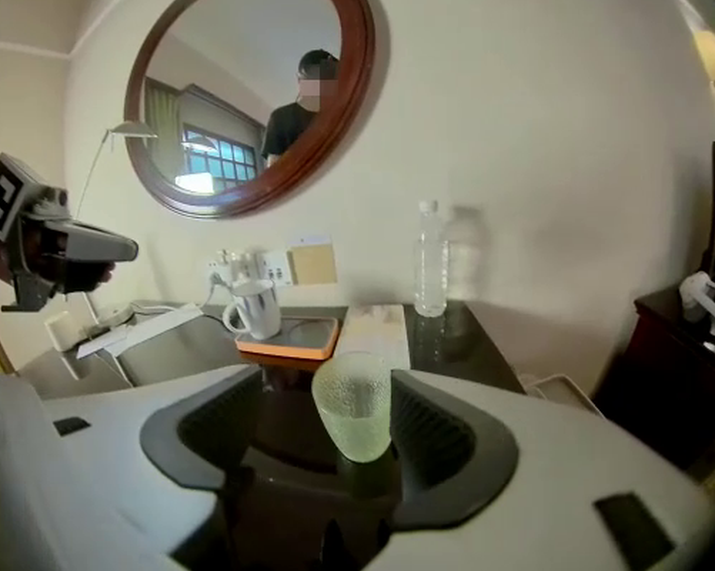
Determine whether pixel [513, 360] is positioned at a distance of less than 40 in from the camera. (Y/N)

Y

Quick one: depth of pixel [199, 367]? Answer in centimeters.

That's 31.5 cm.

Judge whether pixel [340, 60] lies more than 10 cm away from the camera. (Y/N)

Y

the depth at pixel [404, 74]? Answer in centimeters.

Roughly 31.8 cm from the viewpoint.

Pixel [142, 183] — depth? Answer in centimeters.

40.8 cm or so.

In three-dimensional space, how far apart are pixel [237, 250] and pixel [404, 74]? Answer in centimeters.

About 56.3 cm apart.

